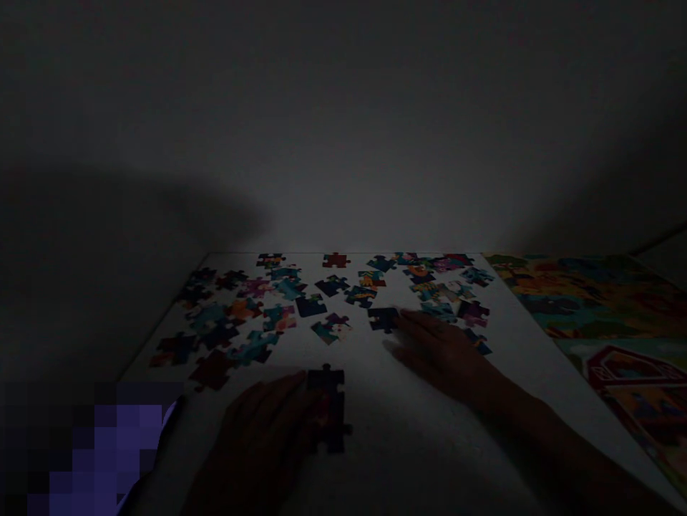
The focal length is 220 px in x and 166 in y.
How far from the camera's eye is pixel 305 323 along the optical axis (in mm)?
335

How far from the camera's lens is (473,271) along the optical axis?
1.423 feet

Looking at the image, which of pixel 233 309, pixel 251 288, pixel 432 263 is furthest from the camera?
pixel 432 263

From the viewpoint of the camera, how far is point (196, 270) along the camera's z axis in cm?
42.4

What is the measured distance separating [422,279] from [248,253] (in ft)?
1.155

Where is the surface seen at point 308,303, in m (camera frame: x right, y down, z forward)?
(-0.058, 0.098, 0.365)

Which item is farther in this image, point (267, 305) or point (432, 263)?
point (432, 263)

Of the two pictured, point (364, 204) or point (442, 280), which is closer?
point (442, 280)

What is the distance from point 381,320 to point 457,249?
0.276 metres

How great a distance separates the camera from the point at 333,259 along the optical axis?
45.2cm

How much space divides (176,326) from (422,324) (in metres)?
0.355

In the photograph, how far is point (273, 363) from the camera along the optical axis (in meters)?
0.287

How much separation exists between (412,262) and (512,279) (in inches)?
7.30

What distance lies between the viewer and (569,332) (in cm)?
33.6

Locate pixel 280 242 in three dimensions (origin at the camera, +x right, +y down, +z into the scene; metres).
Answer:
(-0.132, -0.044, 0.463)

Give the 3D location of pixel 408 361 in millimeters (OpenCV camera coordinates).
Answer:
(81, 173, 280)

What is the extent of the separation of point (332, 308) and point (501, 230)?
41.5 centimetres

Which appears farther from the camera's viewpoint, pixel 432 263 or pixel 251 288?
pixel 432 263

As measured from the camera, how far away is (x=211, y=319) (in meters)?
0.336

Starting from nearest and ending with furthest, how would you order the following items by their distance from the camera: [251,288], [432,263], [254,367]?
[254,367] < [251,288] < [432,263]

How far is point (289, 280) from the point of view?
40.3 centimetres

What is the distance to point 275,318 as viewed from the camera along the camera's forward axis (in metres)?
0.342

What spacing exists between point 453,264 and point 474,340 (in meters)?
0.193
